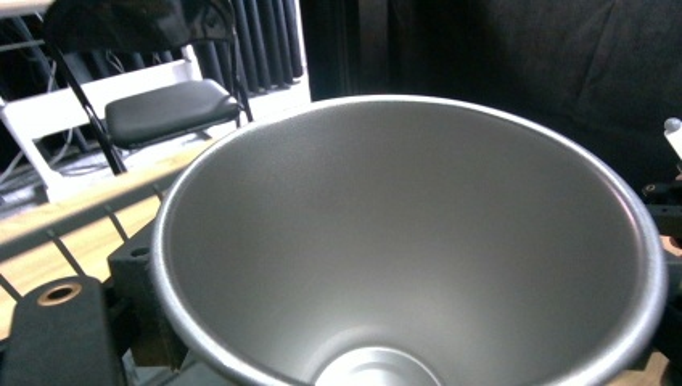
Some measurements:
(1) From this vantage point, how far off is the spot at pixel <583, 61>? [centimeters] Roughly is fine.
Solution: 92 cm
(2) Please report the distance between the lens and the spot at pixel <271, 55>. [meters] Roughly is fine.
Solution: 2.26 m
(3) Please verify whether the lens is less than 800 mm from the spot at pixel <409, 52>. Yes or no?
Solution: No
